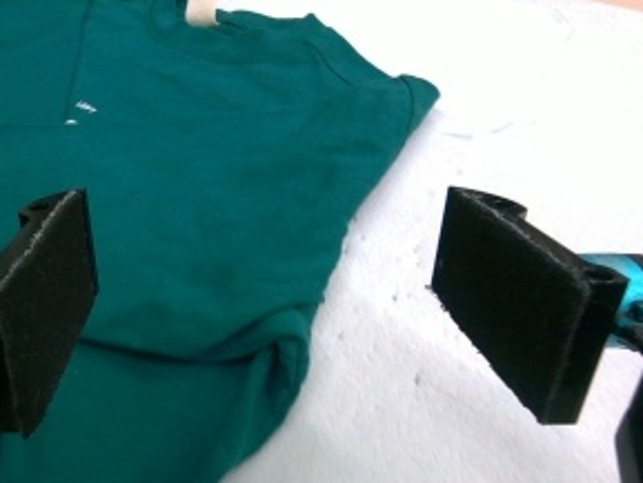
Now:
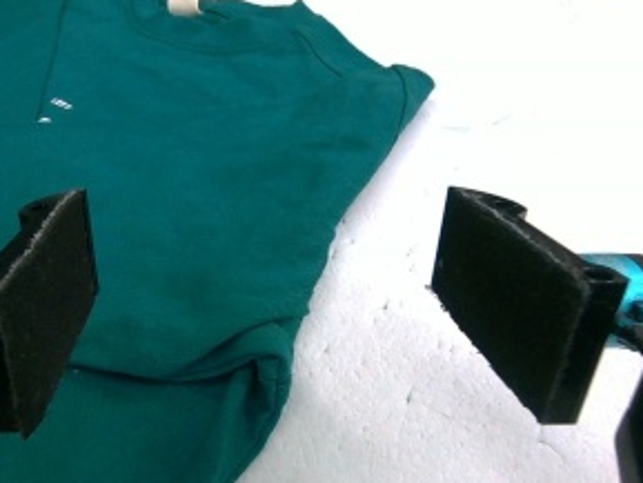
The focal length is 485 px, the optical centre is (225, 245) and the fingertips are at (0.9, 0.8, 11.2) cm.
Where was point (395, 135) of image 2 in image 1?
[403, 140]
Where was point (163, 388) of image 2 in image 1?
[190, 367]
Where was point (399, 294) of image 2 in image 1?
[408, 286]
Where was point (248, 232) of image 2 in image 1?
[266, 227]
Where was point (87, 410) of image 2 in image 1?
[119, 386]
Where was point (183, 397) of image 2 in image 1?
[209, 375]
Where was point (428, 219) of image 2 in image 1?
[431, 218]
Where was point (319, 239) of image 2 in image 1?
[333, 234]
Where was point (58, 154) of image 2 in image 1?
[85, 154]
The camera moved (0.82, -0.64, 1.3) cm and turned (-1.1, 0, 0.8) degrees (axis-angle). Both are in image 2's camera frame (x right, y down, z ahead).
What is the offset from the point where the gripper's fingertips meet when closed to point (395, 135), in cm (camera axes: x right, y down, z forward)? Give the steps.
In image 1: (403, 140)
Lens distortion: small
Corrected for the turn = (403, 140) rotated by (1.1, 0, -0.8) degrees = (402, 128)
Parallax in x = 402 − 395 = 7 px, too small to triangulate
Depth ≈ 21.2 cm
Right of the camera = (x − centre x) × depth / focal length = (395 − 225) × 21.2 / 485 = 7.4 cm
Down from the camera = (y − centre y) × depth / focal length = (135 − 245) × 21.2 / 485 = -4.8 cm
From the fingertips = (right, down, depth) − fingertips = (7.4, -4.8, 21.2) − (0.9, 0.8, 11.2) = (6.5, -5.6, 10.0) cm
Would closing now pinch that exact spot? no
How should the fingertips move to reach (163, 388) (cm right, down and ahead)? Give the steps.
In image 1: (190, 367)
Lens distortion: small
Corrected for the turn = (190, 367) rotated by (1.1, 0, -0.8) degrees = (192, 358)
Parallax in y = 358 − 388 = -30 px
Pixels from centre = 358 − 245 = 113 px
Depth = (focal length × move down − pixels from centre × move ahead) / parallax = (485 × (-0.64) − 113 × 1.3) / (-30) = (-310.4 − 146.9) / (-30) = -457.3 / (-30) = 15.2 cm
Right of the camera = (x − centre x) × depth / focal length = (163 − 225) × 15.2 / 485 = -1.9 cm
Down from the camera = (y − centre y) × depth / focal length = (388 − 245) × 15.2 / 485 = 4.5 cm
From the fingertips = (right, down, depth) − fingertips = (-1.9, 4.5, 15.2) − (0.9, 0.8, 11.2) = (-2.8, 3.7, 4.0) cm
Would closing now pinch that exact spot? no
